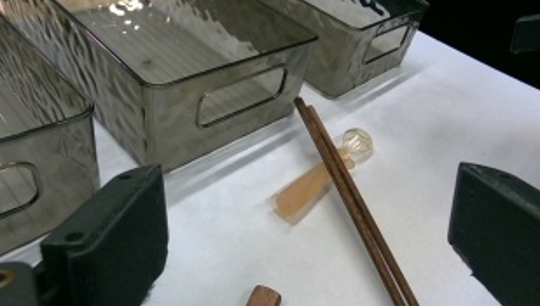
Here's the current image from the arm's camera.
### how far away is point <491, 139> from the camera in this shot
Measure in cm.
38.3

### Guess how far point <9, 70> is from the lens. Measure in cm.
27.6

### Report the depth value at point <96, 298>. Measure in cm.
6.4

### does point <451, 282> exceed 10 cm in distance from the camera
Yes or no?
yes

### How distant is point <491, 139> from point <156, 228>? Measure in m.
0.391

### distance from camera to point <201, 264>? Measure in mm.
223

